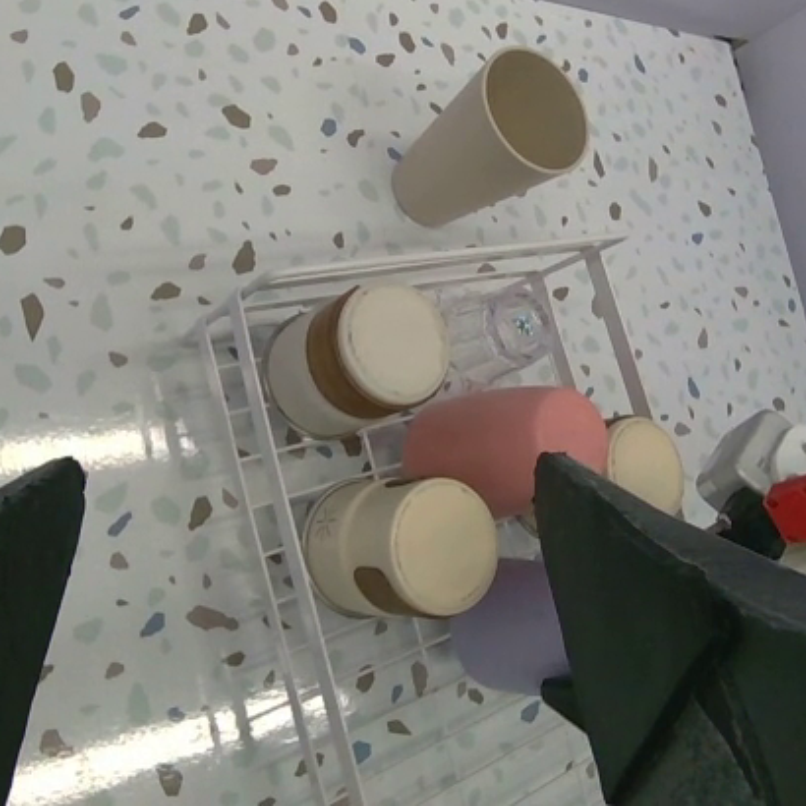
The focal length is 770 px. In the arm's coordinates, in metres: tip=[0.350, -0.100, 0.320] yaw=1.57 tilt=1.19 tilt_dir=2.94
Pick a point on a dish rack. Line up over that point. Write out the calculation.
Dish rack: at (439, 738)
Where the gripper would land: (70, 535)
Error right in the picture ≈ 0.236 m
Error up in the picture ≈ -0.120 m
Picture right, in the arm's axes = (cos(yaw), sin(yaw)) = (cos(1.57), sin(1.57)) = (0.001, 1.000)
Picture up, in the arm's axes = (-sin(yaw), cos(yaw)) = (-1.000, 0.001)
Move = error right × picture right + error up × picture up = 0.236 × (0.001, 1.000) + (-0.120) × (-1.000, 0.001) = (0.120, 0.236) m
New position = tip + move = (0.350, -0.100) + (0.120, 0.236) = (0.470, 0.136) m
Distance to move = √(0.120² + 0.236²) = 0.265 m
Lined up before the move (within 0.02 m)? 0.265 ≥ 0.02, so no
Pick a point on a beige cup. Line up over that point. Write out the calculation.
Beige cup: at (539, 116)
Where the gripper would land: (70, 535)
Error right in the picture ≈ 0.260 m
Error up in the picture ≈ 0.276 m
Picture right, in the arm's axes = (cos(yaw), sin(yaw)) = (cos(1.57), sin(1.57)) = (0.001, 1.000)
Picture up, in the arm's axes = (-sin(yaw), cos(yaw)) = (-1.000, 0.001)
Move = error right × picture right + error up × picture up = 0.260 × (0.001, 1.000) + 0.276 × (-1.000, 0.001) = (-0.276, 0.260) m
New position = tip + move = (0.350, -0.100) + (-0.276, 0.260) = (0.074, 0.160) m
Distance to move = √((-0.276)² + 0.260²) = 0.379 m
Lined up before the move (within 0.02 m)? 0.379 ≥ 0.02, so no
